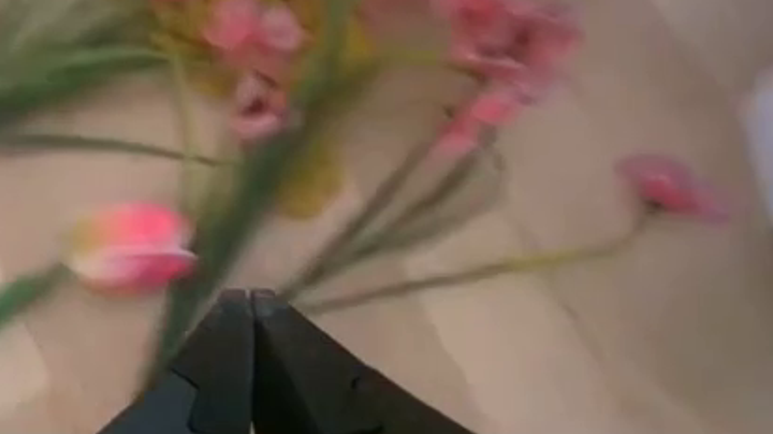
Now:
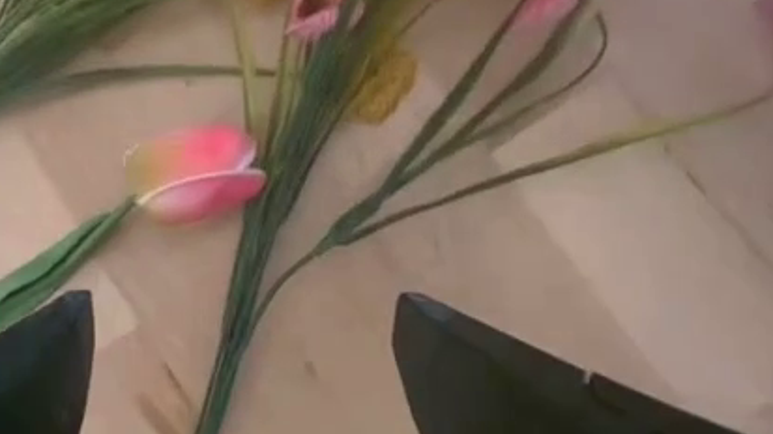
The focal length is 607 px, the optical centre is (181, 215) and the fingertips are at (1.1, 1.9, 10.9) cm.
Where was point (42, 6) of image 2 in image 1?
[6, 69]
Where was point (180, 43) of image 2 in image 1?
[130, 121]
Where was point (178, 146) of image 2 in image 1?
[115, 219]
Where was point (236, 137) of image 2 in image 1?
[172, 218]
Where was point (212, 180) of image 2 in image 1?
[144, 257]
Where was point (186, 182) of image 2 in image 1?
[119, 255]
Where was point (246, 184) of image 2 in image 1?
[175, 264]
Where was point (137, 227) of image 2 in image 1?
[65, 290]
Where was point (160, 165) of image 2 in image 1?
[95, 235]
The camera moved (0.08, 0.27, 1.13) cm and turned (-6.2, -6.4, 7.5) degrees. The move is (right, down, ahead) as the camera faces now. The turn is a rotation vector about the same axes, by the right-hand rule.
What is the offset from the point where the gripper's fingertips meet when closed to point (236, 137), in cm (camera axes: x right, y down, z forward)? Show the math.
Same point in image 1: (172, 218)
Lens distortion: small
With the camera's turn undone = (172, 218) rotated by (6.2, 6.4, -7.5) degrees = (236, 149)
Shift in y = 149 - 137 = 12 px
Pixels from centre = 149 - 215 = -66 px
Depth = (focal length × move down - pixels from centre × move ahead) / shift = (607 × 0.27 - (-66) × 1.13) / 12 = (163.89 - (-74.58)) / 12 = 238.47 / 12 = 19.9 cm
Right of the camera = (x - centre x) × depth / focal length = (236 - 181) × 19.9 / 607 = 1.8 cm
Down from the camera = (y - centre y) × depth / focal length = (137 - 215) × 19.9 / 607 = -2.6 cm
Offset = (right, down, depth) - fingertips = (1.8, -2.6, 19.9) - (1.1, 1.9, 10.9) = (0.7, -4.5, 9.0) cm
Would closing now pinch that exact spot? no
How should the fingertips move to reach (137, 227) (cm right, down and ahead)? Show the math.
Same point in image 1: (65, 290)
Lens distortion: small
With the camera's turn undone = (65, 290) rotated by (6.2, 6.4, -7.5) degrees = (141, 233)
Shift in y = 233 - 227 = 6 px, too small to triangulate
Depth by eye ≈ 23.5 cm
Right of the camera = (x - centre x) × depth / focal length = (137 - 181) × 23.5 / 607 = -1.7 cm
Down from the camera = (y - centre y) × depth / focal length = (227 - 215) × 23.5 / 607 = 0.5 cm
Offset = (right, down, depth) - fingertips = (-1.7, 0.5, 23.5) - (1.1, 1.9, 10.9) = (-2.8, -1.4, 12.6) cm
Would closing now pinch that exact spot? no
